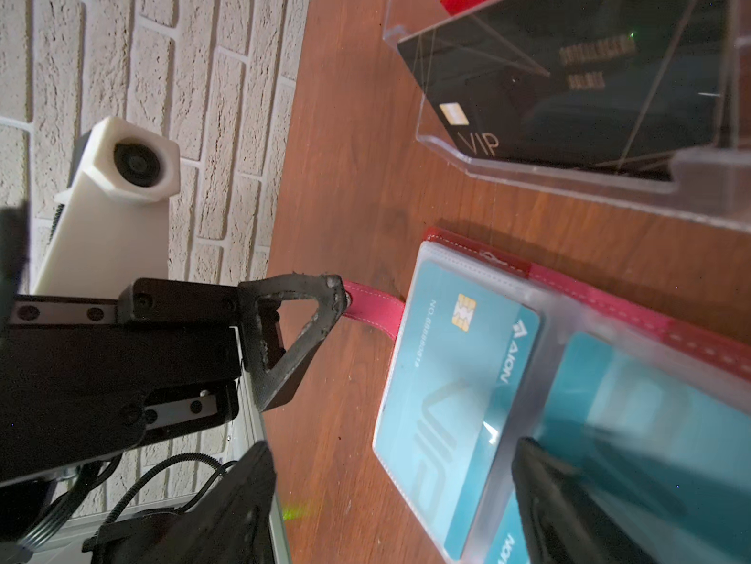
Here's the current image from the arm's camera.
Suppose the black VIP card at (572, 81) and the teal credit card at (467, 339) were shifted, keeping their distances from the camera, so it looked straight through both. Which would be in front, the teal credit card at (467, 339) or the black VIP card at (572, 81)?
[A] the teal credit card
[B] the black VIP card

B

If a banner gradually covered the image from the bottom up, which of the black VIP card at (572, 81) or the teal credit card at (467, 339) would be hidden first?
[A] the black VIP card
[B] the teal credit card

B

